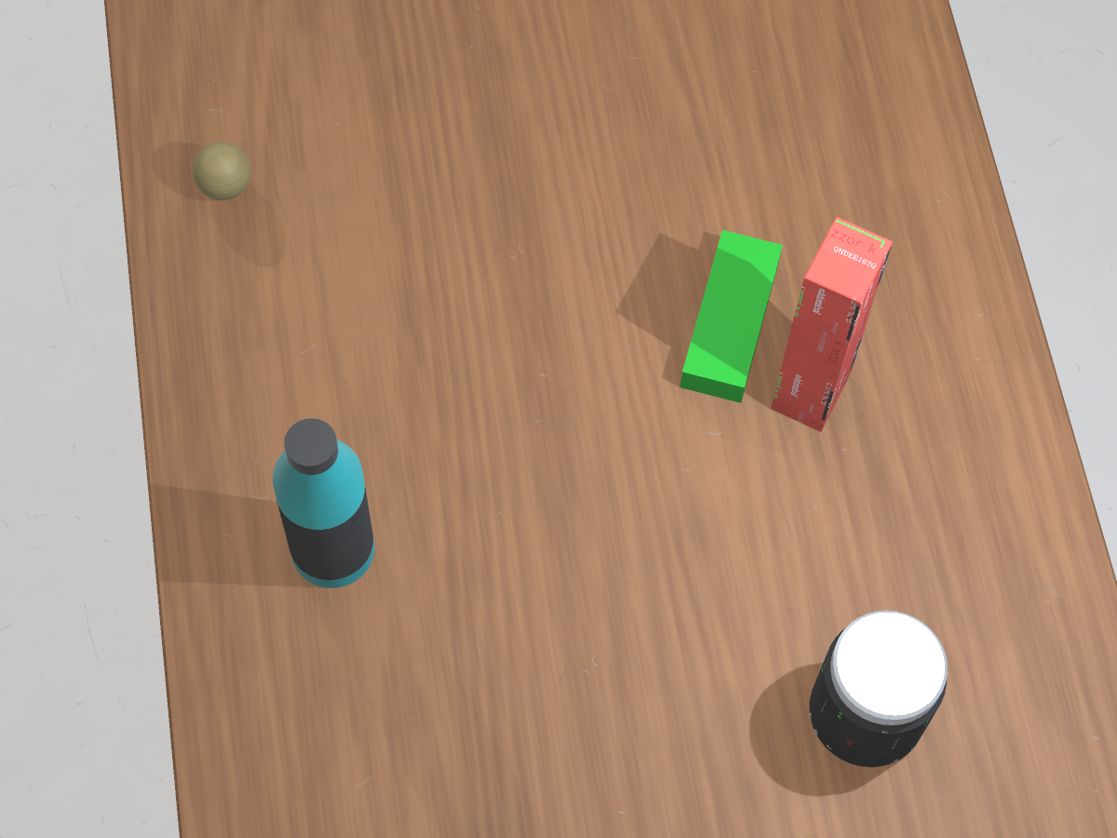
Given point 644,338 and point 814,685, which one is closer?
point 814,685

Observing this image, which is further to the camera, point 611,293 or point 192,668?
point 611,293

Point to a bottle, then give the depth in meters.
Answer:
(323, 506), 1.259 meters

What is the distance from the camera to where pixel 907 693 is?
4.089 ft

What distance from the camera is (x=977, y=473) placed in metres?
1.413

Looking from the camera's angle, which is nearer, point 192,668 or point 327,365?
point 192,668

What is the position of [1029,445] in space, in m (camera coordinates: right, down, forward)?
(0.312, 0.018, 1.422)

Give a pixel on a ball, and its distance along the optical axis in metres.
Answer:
(222, 170), 1.457 metres

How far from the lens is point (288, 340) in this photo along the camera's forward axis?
4.741 feet

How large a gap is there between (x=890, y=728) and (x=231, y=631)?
41.6 cm

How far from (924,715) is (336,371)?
0.453 meters

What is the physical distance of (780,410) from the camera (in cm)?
142.4

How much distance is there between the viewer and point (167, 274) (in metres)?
1.464

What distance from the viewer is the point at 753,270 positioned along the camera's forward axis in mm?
1447

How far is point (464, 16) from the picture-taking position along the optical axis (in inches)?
61.36

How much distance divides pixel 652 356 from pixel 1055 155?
1.011m

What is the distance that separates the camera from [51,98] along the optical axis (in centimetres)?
231.4

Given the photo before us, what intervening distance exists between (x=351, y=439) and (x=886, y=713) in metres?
0.402

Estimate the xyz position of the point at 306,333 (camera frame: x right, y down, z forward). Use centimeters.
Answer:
(-17.0, -5.7, 144.7)
